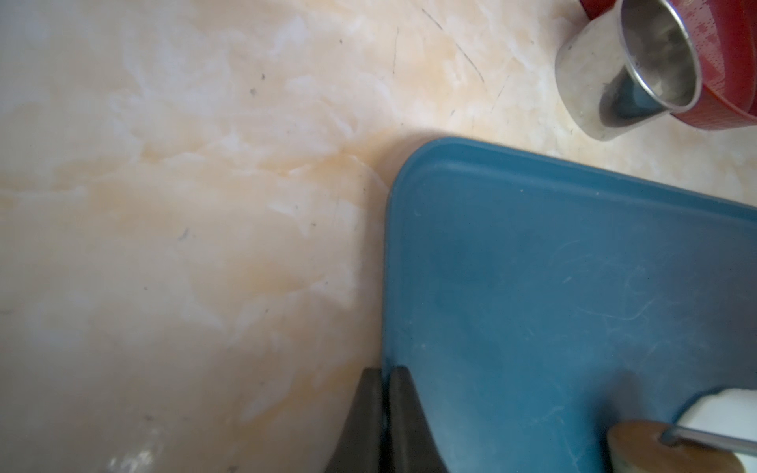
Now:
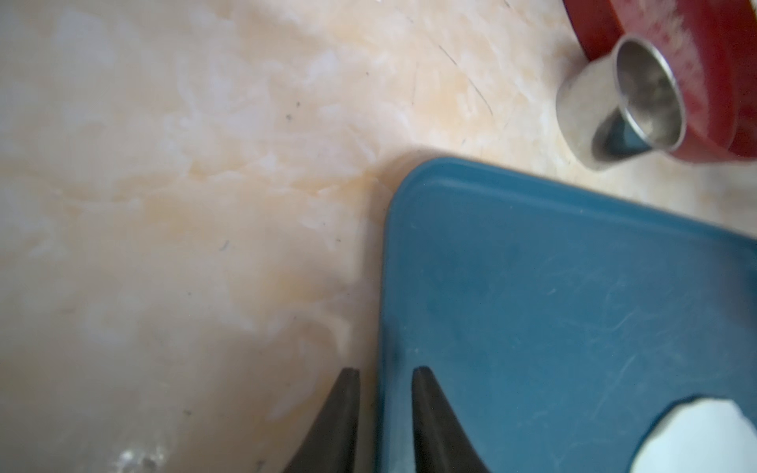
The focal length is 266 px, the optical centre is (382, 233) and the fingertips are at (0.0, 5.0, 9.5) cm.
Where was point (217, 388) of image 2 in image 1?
[182, 391]
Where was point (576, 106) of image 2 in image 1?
[577, 68]
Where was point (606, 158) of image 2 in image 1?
[612, 124]
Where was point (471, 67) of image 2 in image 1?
[458, 31]
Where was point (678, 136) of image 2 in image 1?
[692, 96]
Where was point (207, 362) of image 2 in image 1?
[169, 362]
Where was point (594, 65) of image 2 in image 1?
[596, 22]
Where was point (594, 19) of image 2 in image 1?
out of view
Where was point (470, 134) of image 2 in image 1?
[460, 104]
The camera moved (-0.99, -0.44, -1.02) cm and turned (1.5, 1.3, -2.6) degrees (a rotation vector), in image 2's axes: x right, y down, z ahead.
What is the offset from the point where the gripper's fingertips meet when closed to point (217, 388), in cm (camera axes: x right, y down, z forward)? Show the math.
Match in image 1: (182, 391)
Lens distortion: small
Without the rotation = (182, 391) rotated by (-1.5, -1.3, 2.6) degrees = (162, 394)
Parallax in x = 162 - 217 = -55 px
Pixels from centre = 162 - 382 = -220 px
Depth = (focal length · move right - pixels from centre · move ahead) / parallax = (266 · (-0.99) - (-220) · (-1.02)) / (-55) = (-263.34 - 224.4) / (-55) = -487.74 / (-55) = 8.9 cm
Right of the camera ≈ -5.5 cm
Down from the camera ≈ 4.9 cm
From the fingertips = (right, down, depth) - fingertips = (-5.5, 4.9, 8.9) - (0.0, 5.0, 9.5) = (-5.5, -0.1, -0.6) cm
Would closing now pinch that exact spot? no
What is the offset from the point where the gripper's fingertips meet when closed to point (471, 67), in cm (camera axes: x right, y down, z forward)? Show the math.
Match in image 1: (458, 31)
Lens distortion: small
Without the rotation = (458, 31) rotated by (-1.5, -1.3, 2.6) degrees = (459, 46)
Parallax in y = 46 - 67 = -21 px
Pixels from centre = 46 - 233 = -187 px
Depth = (focal length · move down - pixels from centre · move ahead) / parallax = (266 · (-0.44) - (-187) · (-1.02)) / (-21) = (-117.04 - 190.74) / (-21) = -307.78 / (-21) = 14.7 cm
Right of the camera ≈ 4.9 cm
Down from the camera ≈ -8.7 cm
From the fingertips = (right, down, depth) - fingertips = (4.9, -8.7, 14.7) - (0.0, 5.0, 9.5) = (4.9, -13.7, 5.2) cm
Would closing now pinch that exact spot? no
